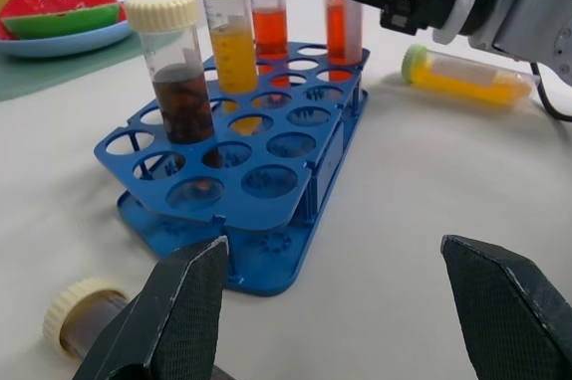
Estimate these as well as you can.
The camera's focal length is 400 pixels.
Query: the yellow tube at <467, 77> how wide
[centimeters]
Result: 3.4 centimeters.
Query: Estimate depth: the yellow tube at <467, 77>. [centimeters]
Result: 34.6 centimeters.
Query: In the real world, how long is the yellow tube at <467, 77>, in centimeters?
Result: 11.3 centimeters.
